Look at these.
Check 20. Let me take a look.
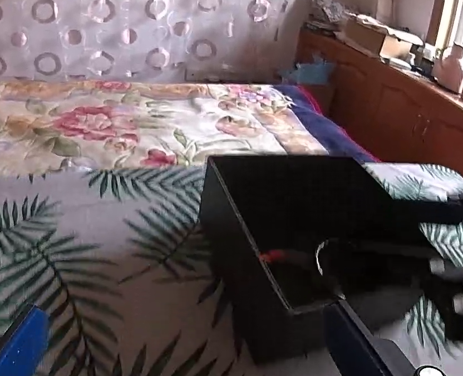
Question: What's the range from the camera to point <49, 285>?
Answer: around 184 mm

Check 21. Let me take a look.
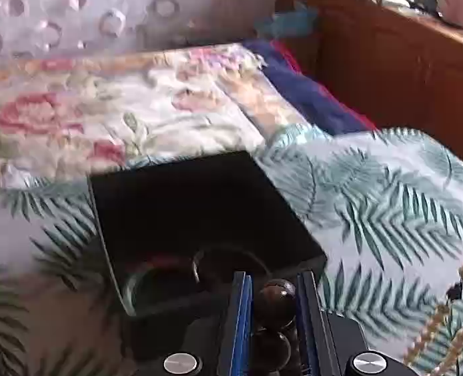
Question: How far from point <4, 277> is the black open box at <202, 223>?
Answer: around 164 mm

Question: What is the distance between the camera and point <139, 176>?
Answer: around 297 mm

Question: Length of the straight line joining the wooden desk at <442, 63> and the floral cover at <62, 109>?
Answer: around 1290 mm

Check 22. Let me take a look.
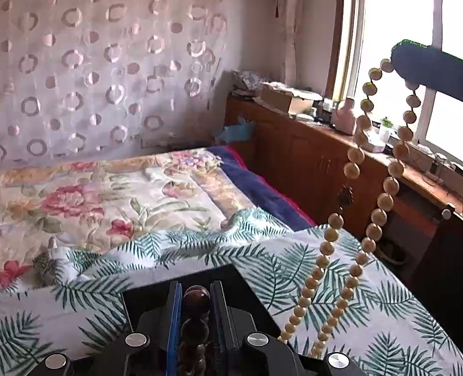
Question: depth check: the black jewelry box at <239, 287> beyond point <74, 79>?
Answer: no

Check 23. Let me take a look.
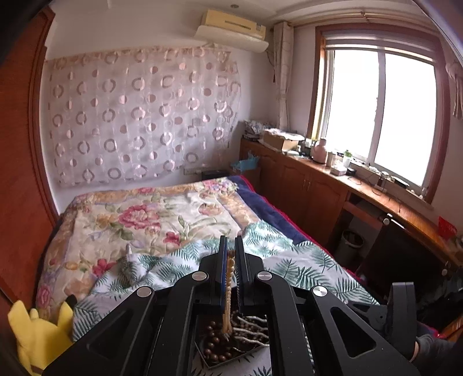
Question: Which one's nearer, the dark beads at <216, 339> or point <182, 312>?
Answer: point <182, 312>

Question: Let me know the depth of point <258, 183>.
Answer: around 2020 mm

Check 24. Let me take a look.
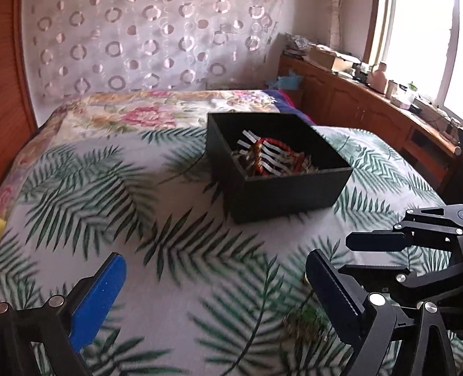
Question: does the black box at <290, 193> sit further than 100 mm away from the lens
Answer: yes

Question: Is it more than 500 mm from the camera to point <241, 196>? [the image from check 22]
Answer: yes

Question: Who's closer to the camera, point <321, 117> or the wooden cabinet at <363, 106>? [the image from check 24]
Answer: the wooden cabinet at <363, 106>

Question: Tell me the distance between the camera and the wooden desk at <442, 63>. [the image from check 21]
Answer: around 1317 mm

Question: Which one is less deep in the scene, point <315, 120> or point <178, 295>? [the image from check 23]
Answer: point <178, 295>

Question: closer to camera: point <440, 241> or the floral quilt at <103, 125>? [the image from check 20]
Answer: point <440, 241>

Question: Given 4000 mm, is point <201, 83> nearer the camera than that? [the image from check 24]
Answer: yes

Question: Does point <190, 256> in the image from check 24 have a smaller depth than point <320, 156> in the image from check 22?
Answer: yes

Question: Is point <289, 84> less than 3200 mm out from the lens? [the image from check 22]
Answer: yes

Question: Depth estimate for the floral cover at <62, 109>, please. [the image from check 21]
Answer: around 1045 mm

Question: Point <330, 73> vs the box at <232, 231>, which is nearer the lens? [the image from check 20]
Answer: the box at <232, 231>

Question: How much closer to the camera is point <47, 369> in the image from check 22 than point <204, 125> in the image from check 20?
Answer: 1038 mm

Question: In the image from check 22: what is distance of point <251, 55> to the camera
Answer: around 2134 mm

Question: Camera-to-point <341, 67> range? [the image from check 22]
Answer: around 1743 mm

